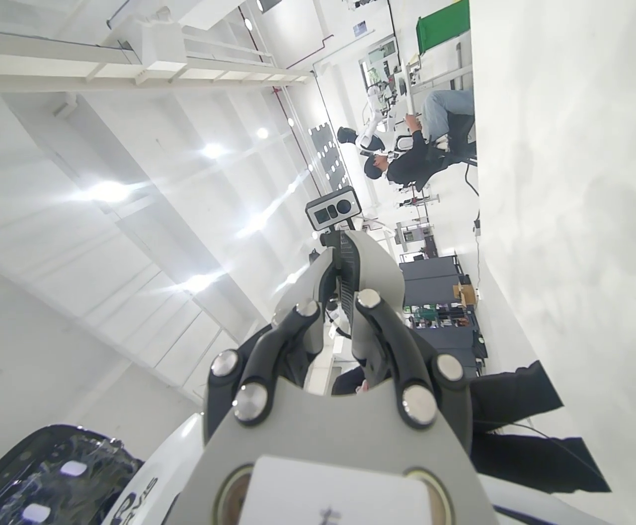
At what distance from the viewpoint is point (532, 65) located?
184mm

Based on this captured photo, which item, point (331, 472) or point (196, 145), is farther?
point (196, 145)

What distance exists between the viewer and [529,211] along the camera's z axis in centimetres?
23.2

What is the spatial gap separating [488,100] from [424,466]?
14.51 inches

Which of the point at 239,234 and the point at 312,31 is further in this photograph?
the point at 312,31

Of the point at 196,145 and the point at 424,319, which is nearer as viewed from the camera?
the point at 196,145

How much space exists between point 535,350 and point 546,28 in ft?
1.111

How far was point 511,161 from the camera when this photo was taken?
0.827ft

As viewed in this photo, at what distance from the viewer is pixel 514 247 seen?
287 millimetres

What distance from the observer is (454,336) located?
170.67 inches

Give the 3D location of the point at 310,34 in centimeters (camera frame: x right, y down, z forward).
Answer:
(-58.8, -476.9, 500.1)

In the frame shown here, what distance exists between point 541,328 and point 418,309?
197.73 inches

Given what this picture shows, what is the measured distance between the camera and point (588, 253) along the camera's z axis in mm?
162

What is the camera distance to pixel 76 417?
101.44 inches

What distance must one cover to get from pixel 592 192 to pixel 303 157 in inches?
249.47

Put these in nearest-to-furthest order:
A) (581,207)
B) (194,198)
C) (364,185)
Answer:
(581,207), (194,198), (364,185)

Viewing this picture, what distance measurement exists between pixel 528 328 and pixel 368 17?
6.734 metres

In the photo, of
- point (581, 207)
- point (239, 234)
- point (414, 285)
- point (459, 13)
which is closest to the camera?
point (581, 207)

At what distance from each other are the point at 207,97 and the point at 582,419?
5577 millimetres

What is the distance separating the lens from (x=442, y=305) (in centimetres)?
462.2

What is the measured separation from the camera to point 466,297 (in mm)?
4131

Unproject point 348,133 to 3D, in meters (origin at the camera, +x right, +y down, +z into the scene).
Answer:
(0.139, -1.322, 2.616)

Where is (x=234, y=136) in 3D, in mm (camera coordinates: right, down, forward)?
(-2097, -2238, 4532)
